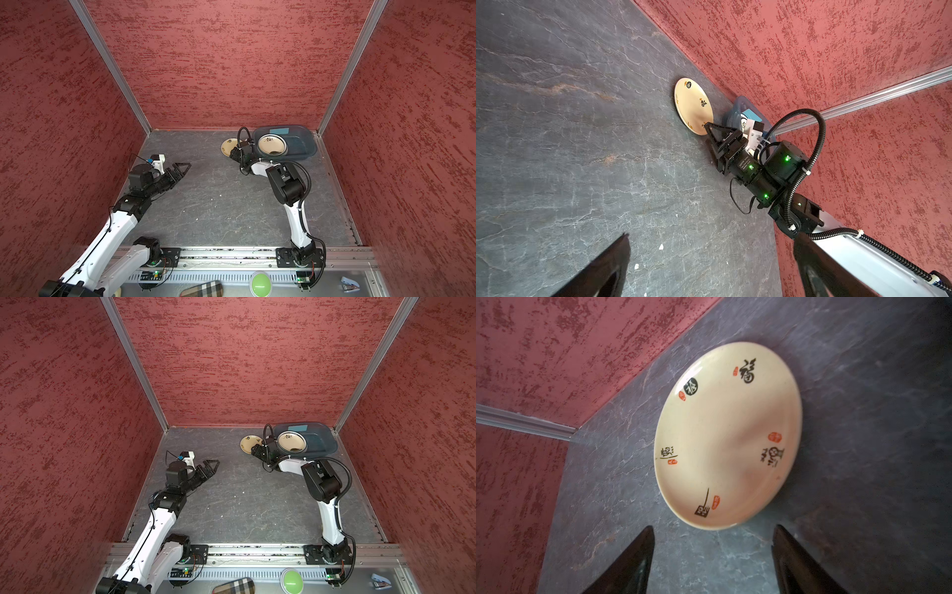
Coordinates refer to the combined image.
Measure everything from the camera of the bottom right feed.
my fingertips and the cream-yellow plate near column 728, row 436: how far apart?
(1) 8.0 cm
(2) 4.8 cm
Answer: 1
